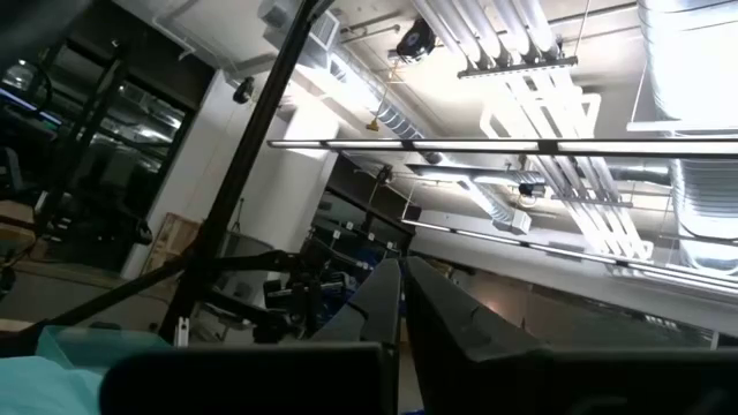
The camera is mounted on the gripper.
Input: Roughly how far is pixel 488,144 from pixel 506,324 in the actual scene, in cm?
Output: Roughly 264.7 centimeters.
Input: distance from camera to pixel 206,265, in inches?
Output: Roughly 29.7 inches from the viewpoint.
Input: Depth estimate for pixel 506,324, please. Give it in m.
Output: Approximately 0.067 meters.
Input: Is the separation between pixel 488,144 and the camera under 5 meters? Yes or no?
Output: Yes.
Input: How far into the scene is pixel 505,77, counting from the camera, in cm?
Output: Depth: 233.9 centimeters.
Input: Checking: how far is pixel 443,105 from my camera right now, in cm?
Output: It's about 355.1 centimeters away.
